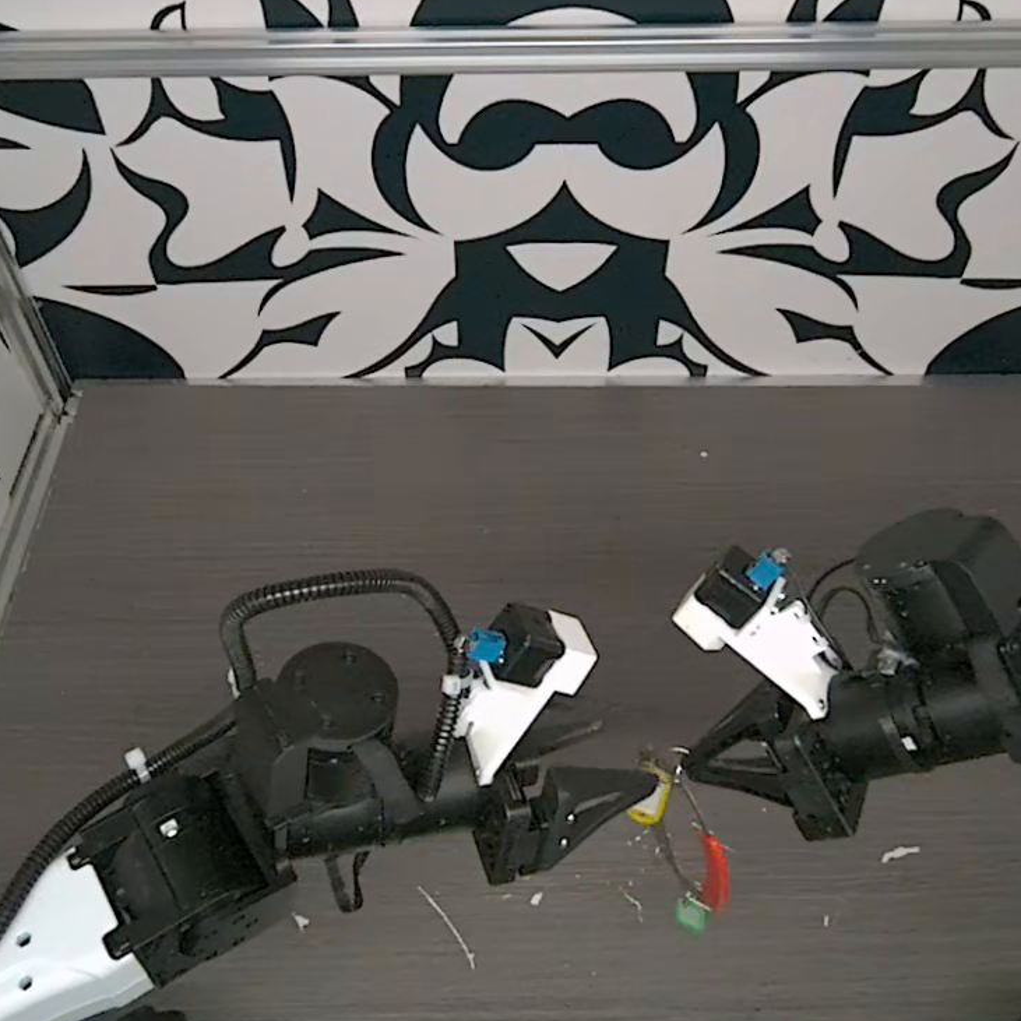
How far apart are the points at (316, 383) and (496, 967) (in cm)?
68.6
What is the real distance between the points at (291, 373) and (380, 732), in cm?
84.1
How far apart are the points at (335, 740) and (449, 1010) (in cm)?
44.6
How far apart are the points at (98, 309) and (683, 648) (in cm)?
90.5
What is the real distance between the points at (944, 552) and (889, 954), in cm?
50.9
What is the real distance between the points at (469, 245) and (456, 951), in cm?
69.1
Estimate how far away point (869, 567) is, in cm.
49.4
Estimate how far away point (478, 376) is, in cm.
127.1
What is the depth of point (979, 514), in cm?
48.0
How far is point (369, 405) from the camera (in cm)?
125.2
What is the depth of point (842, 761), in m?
0.543
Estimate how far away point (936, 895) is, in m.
0.870
